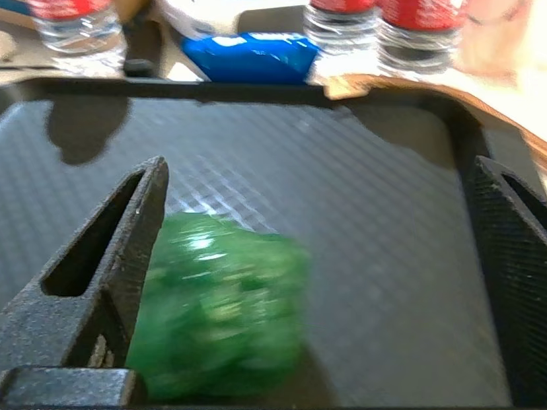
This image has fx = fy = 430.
The blue packet at (255, 59) — how wide is it in reality (cm)? Return JSON.
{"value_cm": 4.0}
how big is the blue packet at (255, 59) lengthwise
In cm, please. Return JSON.
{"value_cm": 10.2}
How far is the blue packet at (255, 59) from where the picture was taken (cm)? Return JSON.
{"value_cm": 34.9}
Report the depth value at the black tray at (379, 177). In cm, please. Return JSON.
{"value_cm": 29.1}
What's the spatial distance between the black tray at (379, 177) and the blue packet at (255, 59) (cm)? Return JSON.
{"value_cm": 14.3}
